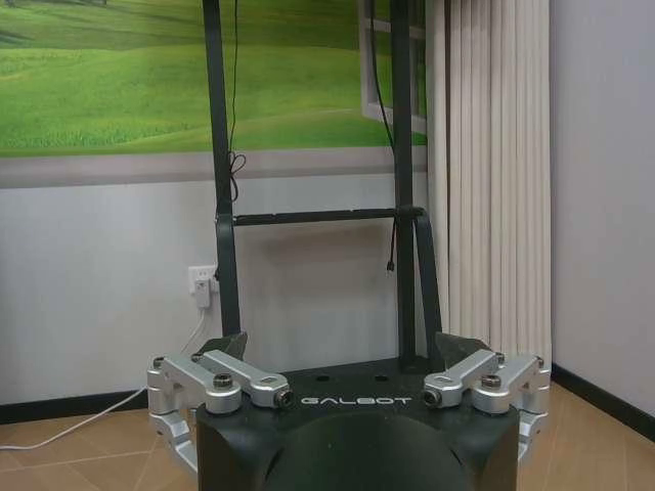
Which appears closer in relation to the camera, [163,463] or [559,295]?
[163,463]

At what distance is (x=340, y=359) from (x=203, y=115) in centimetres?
87.2

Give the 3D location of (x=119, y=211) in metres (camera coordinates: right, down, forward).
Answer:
(-0.590, -0.110, 1.157)

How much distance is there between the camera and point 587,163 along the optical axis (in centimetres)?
111.0

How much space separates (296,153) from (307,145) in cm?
4.3

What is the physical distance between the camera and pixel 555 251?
1.252 metres

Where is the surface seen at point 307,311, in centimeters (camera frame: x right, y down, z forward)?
(-4.6, 20.1, 128.0)

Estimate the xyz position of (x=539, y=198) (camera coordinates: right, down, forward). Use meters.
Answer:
(0.665, -0.153, 1.207)

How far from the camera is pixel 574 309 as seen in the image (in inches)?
47.16

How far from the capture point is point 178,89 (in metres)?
1.141

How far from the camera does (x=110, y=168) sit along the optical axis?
1137 mm

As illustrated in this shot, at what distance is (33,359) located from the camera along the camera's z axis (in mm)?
1171

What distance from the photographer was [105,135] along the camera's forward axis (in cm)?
112.4

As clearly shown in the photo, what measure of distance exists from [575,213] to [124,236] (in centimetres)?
133.0

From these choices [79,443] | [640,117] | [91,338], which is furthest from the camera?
[91,338]

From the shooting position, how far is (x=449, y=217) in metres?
1.176

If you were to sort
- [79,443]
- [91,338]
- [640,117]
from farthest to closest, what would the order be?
[91,338] → [79,443] → [640,117]

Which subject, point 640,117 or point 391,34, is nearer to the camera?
point 640,117

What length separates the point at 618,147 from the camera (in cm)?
101.6

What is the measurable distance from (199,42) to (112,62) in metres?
0.247

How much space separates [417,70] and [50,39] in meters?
1.040

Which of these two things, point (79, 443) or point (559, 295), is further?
point (559, 295)

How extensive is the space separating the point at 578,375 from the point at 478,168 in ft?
2.318
